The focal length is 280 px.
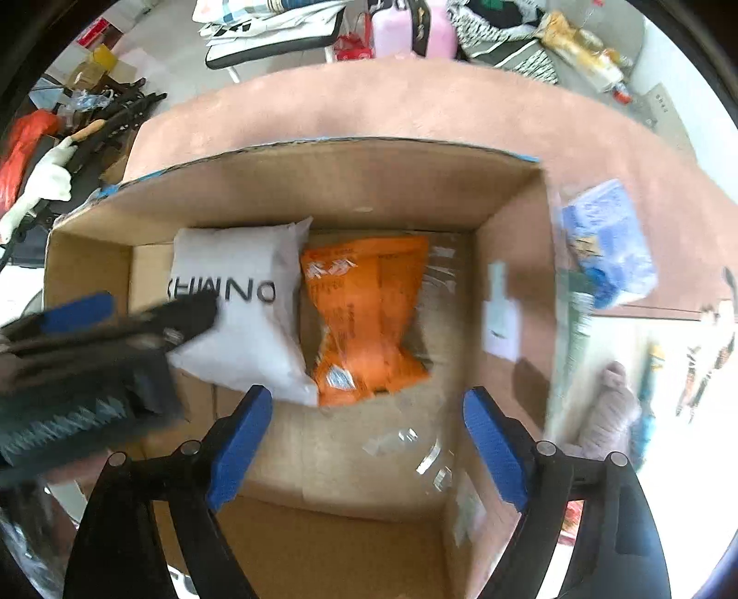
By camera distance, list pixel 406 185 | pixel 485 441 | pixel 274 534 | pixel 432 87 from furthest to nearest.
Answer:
pixel 432 87 > pixel 274 534 > pixel 406 185 > pixel 485 441

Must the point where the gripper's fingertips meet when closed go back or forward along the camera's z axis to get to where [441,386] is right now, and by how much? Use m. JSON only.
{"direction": "forward", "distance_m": 0.055}

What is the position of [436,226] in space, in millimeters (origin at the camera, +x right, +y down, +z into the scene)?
(45, -54, 172)

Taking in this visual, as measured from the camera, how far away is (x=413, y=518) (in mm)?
188

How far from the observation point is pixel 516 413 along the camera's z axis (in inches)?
4.49

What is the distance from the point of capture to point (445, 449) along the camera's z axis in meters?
0.185

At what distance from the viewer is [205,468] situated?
6.3 centimetres

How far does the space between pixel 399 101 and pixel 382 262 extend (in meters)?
0.151

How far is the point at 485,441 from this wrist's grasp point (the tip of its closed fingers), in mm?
59

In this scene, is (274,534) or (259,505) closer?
(274,534)

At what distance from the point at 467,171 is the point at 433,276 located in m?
0.085

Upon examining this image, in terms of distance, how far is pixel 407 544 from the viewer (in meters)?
0.163

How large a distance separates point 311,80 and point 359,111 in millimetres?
65

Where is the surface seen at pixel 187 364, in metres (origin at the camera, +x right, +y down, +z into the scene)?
(-0.123, 0.036, 0.165)

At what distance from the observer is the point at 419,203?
0.142 meters

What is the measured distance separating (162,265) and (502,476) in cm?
26.7

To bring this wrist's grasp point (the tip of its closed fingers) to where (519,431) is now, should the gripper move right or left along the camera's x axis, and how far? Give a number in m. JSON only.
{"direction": "right", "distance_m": 0.050}

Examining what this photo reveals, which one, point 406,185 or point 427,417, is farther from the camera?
point 427,417

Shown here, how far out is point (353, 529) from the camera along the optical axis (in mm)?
179

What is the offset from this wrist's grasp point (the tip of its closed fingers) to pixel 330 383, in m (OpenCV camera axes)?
(-0.023, 0.007, 0.036)

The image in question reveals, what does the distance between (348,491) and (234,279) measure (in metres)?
0.178

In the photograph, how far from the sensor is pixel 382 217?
6.47 inches

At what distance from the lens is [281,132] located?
0.197m

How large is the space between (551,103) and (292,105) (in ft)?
0.803

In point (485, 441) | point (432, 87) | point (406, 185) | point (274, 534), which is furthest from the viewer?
point (432, 87)

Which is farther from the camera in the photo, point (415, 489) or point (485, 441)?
point (415, 489)

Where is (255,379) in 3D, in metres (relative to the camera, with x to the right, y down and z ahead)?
(-0.067, 0.042, 0.160)
